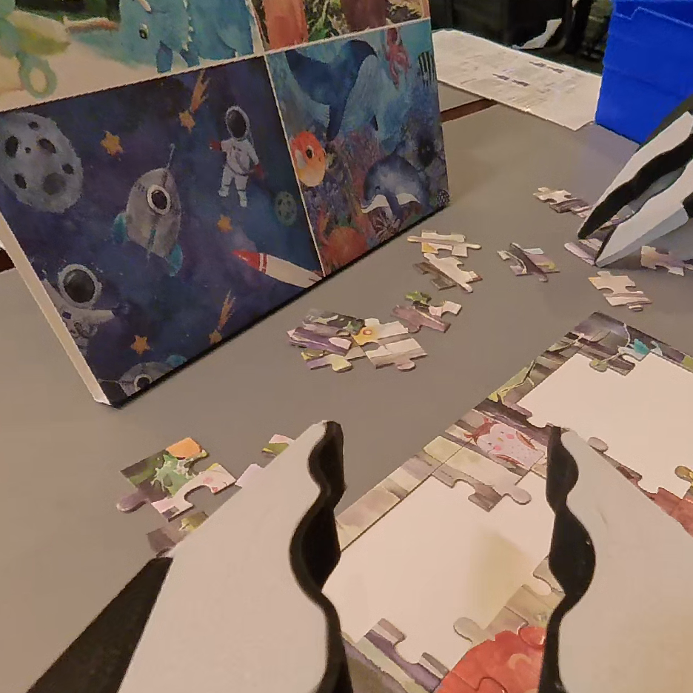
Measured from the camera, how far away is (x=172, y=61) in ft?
1.006

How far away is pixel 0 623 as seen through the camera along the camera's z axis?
0.203 meters

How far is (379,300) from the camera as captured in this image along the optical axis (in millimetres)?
372

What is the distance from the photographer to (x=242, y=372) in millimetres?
314

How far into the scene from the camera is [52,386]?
11.96 inches

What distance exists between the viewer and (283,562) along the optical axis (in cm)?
9.0

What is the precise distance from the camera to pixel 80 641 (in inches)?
3.14
